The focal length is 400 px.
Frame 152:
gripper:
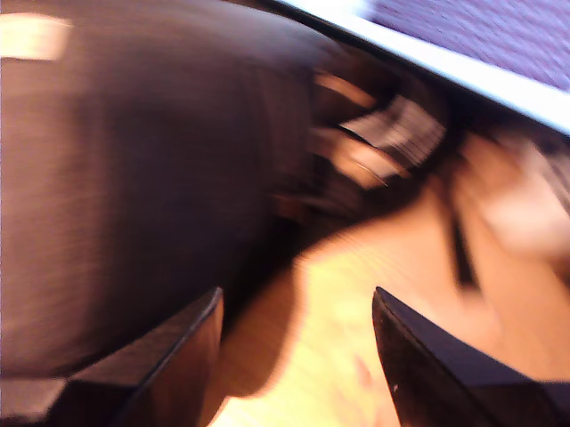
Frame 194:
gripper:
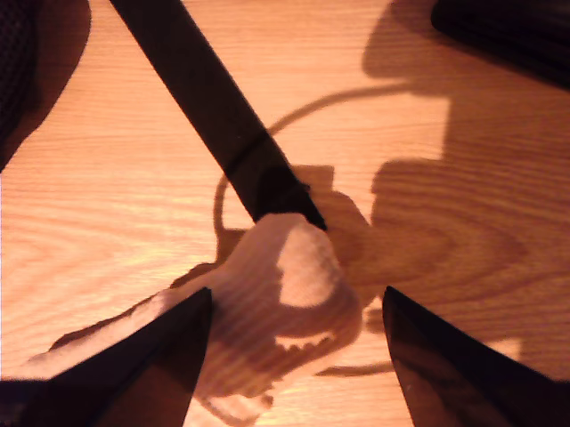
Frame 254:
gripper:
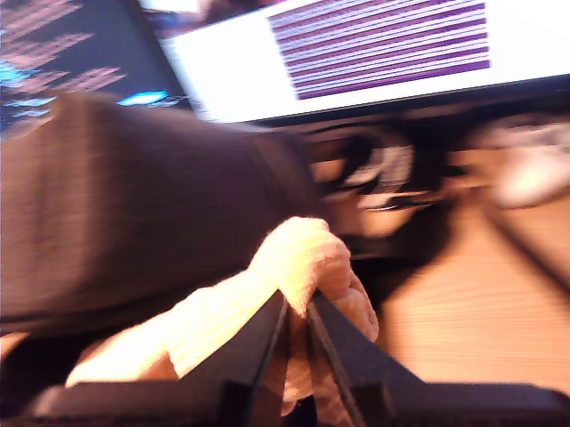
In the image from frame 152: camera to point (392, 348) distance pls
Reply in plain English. It's roughly 4.4 in from the lens.
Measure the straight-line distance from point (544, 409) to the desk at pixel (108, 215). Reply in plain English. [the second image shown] roughly 6.9 in
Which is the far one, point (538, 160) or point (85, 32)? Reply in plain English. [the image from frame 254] Point (85, 32) is further.
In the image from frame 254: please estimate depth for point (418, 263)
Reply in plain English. Close to 18.4 in.
